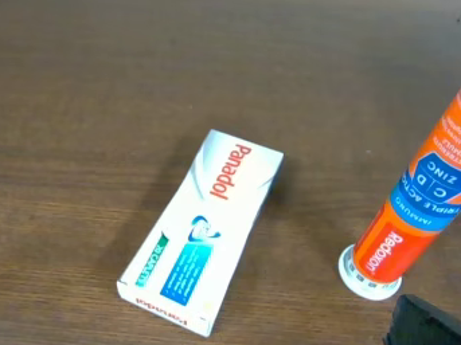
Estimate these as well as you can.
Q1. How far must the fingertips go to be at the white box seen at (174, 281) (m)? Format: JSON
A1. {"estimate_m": 0.121}

